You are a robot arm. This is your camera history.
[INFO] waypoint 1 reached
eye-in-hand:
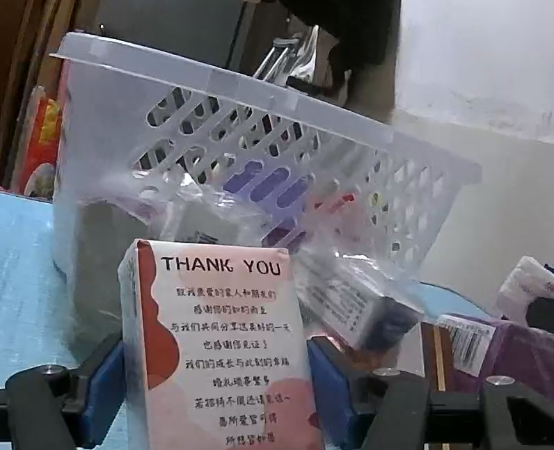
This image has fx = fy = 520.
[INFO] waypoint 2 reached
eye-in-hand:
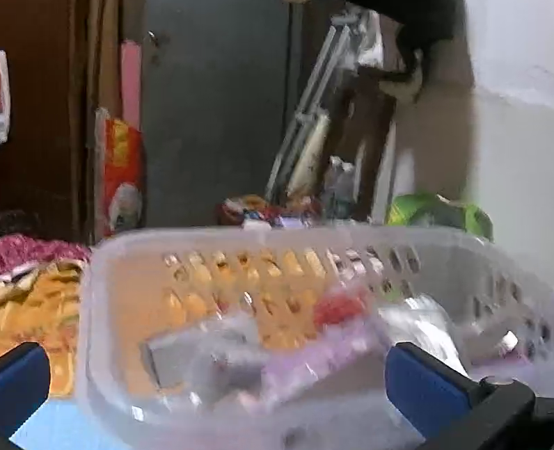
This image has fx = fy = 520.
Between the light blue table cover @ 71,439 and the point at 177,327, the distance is 0.107 m.
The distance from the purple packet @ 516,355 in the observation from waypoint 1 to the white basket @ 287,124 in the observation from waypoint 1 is 0.155 m.
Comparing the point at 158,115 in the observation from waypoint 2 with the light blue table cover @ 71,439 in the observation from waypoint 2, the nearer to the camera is the light blue table cover @ 71,439 in the observation from waypoint 2.
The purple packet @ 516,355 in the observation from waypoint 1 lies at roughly 0.177 m from the camera.
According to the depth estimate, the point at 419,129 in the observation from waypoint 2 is 1.449 m from the camera.
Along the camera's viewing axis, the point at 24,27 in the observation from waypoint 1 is 2.049 m out.
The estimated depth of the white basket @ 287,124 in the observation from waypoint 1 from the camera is 0.260 m.
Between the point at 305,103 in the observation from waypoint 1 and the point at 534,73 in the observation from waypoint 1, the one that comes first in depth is the point at 305,103 in the observation from waypoint 1.
